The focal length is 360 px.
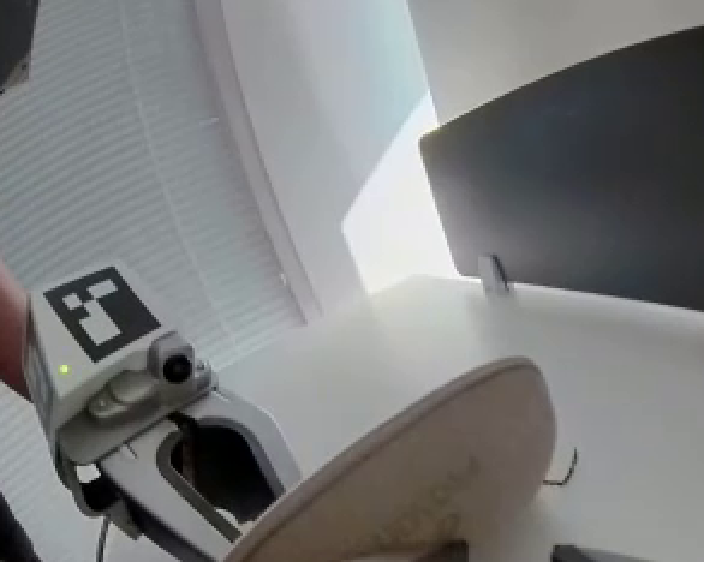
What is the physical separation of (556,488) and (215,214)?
0.766m

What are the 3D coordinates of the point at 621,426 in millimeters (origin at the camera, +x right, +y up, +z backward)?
(170, -92, -177)

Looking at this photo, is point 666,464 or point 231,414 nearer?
point 666,464

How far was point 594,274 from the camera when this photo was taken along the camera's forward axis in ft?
1.084

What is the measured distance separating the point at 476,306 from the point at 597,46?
411mm

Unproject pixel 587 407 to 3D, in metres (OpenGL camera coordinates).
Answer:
(0.164, -0.088, -0.210)

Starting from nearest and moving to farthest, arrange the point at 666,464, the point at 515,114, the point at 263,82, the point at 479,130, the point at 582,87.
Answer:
1. the point at 666,464
2. the point at 582,87
3. the point at 515,114
4. the point at 479,130
5. the point at 263,82

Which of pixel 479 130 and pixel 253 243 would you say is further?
pixel 253 243

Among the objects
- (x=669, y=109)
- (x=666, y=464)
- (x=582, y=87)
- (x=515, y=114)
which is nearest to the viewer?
(x=666, y=464)

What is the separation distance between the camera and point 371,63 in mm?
809

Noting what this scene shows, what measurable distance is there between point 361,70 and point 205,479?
2.712 ft

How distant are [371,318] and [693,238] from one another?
1.704 feet

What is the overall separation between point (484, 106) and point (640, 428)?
0.391 m

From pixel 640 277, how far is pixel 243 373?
2.102ft

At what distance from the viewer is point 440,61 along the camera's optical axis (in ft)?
2.363

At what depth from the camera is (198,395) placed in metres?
0.229

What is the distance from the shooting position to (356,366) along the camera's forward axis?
0.476m

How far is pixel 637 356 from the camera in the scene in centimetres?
23.2

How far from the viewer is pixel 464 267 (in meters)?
0.591

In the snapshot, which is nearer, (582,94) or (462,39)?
(582,94)

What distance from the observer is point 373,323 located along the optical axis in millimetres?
621

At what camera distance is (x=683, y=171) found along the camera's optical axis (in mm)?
205

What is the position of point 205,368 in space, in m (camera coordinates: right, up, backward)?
(-0.093, -0.051, -0.236)
